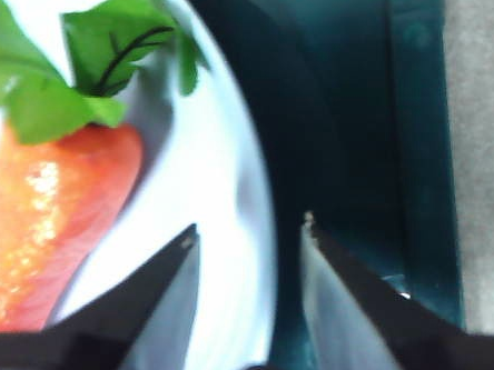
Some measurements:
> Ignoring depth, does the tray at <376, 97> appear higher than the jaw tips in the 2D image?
yes
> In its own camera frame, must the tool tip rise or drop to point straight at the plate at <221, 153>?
up
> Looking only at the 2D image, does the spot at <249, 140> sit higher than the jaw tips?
yes
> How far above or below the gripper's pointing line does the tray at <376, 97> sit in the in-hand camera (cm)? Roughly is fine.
4 centimetres up
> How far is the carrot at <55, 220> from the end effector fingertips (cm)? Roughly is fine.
6 centimetres
